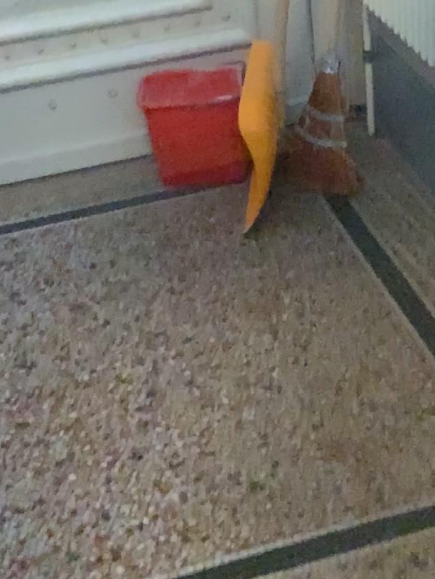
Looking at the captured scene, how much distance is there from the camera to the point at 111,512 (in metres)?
2.13

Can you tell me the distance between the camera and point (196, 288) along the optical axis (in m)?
2.74

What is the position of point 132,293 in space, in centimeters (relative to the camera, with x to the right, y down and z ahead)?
(-20, 1, 275)

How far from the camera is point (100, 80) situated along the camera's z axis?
125 inches

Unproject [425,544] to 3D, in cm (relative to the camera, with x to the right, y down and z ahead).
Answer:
(36, 44, 196)

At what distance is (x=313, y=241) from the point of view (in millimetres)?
2887

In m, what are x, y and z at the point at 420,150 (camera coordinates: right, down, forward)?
(0.53, -0.37, 2.94)

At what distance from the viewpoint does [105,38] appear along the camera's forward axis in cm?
311

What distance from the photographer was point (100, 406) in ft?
7.86

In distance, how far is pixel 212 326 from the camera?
2.60m

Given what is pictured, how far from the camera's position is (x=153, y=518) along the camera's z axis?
6.89 feet

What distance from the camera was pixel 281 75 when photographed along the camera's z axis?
3.33 m
